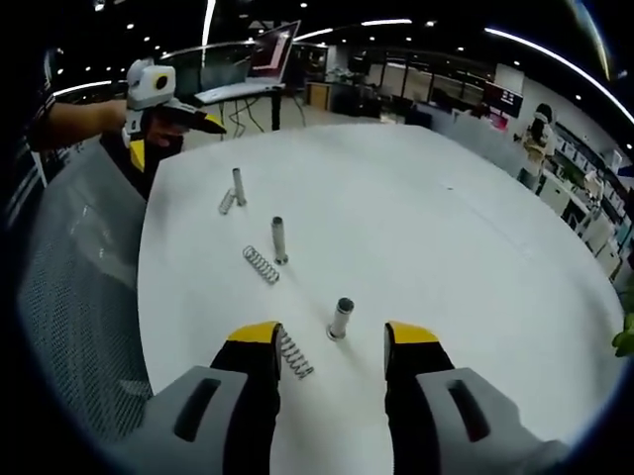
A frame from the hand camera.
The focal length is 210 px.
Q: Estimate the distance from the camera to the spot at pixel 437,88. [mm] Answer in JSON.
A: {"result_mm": 3434}
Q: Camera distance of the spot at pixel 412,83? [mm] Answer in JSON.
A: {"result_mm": 3735}
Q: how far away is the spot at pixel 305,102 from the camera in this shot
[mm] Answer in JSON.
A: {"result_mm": 4430}
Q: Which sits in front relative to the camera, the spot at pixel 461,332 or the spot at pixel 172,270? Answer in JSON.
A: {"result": "spot at pixel 461,332"}
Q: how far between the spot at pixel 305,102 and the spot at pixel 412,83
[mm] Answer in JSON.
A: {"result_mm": 2679}
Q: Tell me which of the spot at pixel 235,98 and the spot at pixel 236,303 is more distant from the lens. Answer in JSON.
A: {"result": "spot at pixel 235,98"}
